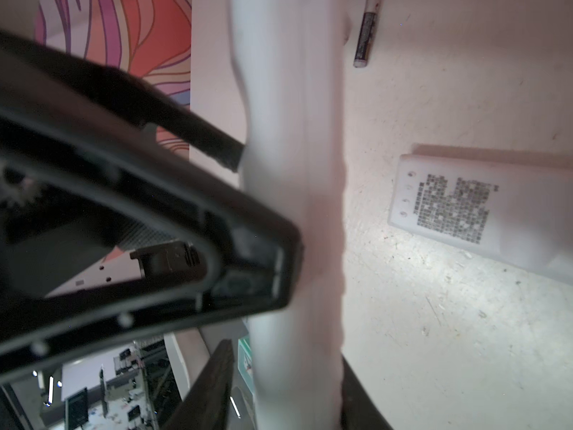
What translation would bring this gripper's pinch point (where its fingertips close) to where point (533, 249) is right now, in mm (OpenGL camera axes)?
(125, 35, -28)

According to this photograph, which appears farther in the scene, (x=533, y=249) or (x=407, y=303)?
(x=407, y=303)

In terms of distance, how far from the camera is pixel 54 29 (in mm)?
394

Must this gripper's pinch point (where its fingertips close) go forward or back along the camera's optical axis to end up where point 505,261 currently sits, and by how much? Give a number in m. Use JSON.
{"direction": "forward", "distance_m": 0.038}

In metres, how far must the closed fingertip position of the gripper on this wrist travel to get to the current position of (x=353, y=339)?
0.177

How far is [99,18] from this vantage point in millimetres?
421

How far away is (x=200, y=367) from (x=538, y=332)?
24.55 inches

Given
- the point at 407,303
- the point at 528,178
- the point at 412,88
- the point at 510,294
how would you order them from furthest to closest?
the point at 407,303
the point at 412,88
the point at 510,294
the point at 528,178

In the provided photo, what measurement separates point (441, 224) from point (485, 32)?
0.103 metres

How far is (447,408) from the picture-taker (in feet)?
0.595

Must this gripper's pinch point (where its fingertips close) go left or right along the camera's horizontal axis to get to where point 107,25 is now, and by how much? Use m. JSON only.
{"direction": "left", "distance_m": 0.327}

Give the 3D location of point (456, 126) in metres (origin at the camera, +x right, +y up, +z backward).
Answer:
(0.106, 0.052, -0.156)

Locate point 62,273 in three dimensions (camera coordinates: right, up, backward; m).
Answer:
(-0.075, -0.019, -0.077)

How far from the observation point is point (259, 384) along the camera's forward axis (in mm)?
58

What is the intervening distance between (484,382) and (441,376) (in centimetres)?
2.6

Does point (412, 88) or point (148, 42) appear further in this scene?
point (148, 42)

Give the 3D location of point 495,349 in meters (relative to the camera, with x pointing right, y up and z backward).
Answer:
(0.129, -0.078, -0.155)

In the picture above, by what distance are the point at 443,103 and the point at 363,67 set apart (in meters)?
0.070

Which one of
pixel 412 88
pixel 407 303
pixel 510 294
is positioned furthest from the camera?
pixel 407 303

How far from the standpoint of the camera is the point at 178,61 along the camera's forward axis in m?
0.520

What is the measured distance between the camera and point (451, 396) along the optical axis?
17.9 cm

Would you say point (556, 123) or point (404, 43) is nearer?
point (556, 123)

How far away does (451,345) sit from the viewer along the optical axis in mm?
174

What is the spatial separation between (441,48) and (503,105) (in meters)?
0.050

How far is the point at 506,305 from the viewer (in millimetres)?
149

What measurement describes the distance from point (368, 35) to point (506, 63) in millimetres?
92

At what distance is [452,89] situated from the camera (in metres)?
0.154
